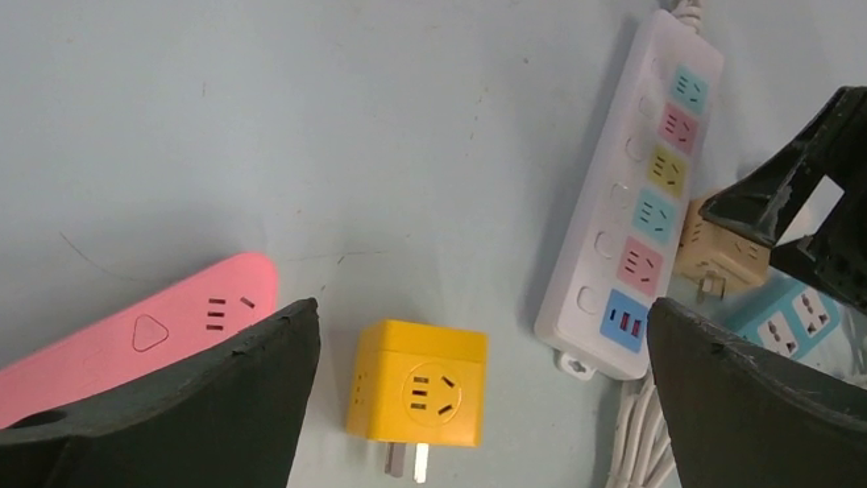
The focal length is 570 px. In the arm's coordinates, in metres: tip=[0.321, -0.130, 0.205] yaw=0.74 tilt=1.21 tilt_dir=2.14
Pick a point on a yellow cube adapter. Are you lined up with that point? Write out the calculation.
Yellow cube adapter: pixel (419, 388)
Going straight down, the gripper lands at: (342, 372)
Error right in the image: about 0.028 m
Error up in the image: about -0.011 m
Image right, in the arm's axes = (cos(yaw), sin(yaw)) = (cos(0.74), sin(0.74)) = (0.738, 0.674)
Image up, in the arm's axes = (-sin(yaw), cos(yaw)) = (-0.674, 0.738)
Move = error right * image right + error up * image up = 0.028 * (0.738, 0.674) + (-0.011) * (-0.674, 0.738) = (0.028, 0.011) m
Goal = tip + move = (0.321, -0.130) + (0.028, 0.011) = (0.349, -0.119) m
Distance to move = sqrt(0.028^2 + 0.011^2) = 0.030 m
Lined up (within 0.02 m)? 0.030 >= 0.02, so no
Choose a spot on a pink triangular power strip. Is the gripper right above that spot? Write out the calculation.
Pink triangular power strip: pixel (123, 342)
Going straight down, the gripper lands at: (342, 372)
Error right in the image: about -0.104 m
Error up in the image: about 0.007 m
Image right, in the arm's axes = (cos(yaw), sin(yaw)) = (cos(0.74), sin(0.74)) = (0.738, 0.674)
Image up, in the arm's axes = (-sin(yaw), cos(yaw)) = (-0.674, 0.738)
Move = error right * image right + error up * image up = -0.104 * (0.738, 0.674) + 0.007 * (-0.674, 0.738) = (-0.081, -0.065) m
Goal = tip + move = (0.321, -0.130) + (-0.081, -0.065) = (0.240, -0.195) m
Distance to move = sqrt((-0.081)^2 + (-0.065)^2) = 0.104 m
Lined up (within 0.02 m)? 0.104 >= 0.02, so no
